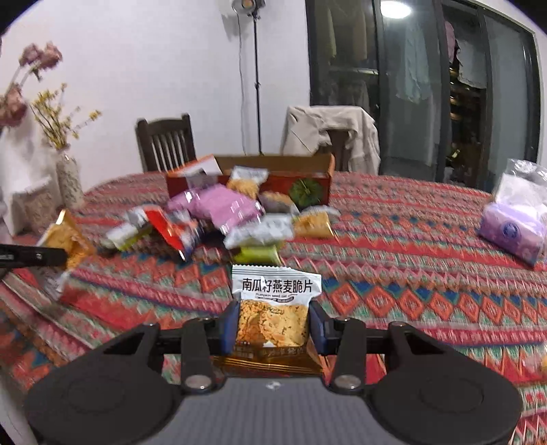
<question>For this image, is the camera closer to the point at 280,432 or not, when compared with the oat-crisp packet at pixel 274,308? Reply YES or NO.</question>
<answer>YES</answer>
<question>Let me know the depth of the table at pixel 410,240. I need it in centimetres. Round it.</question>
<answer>about 35 centimetres</answer>
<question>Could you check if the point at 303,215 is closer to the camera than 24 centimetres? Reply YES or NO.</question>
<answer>NO</answer>
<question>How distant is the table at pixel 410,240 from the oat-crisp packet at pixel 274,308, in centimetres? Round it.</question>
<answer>about 30 centimetres</answer>
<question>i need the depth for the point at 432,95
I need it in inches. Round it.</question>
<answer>about 65 inches</answer>
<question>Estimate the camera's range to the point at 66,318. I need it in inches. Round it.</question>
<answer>about 8 inches</answer>
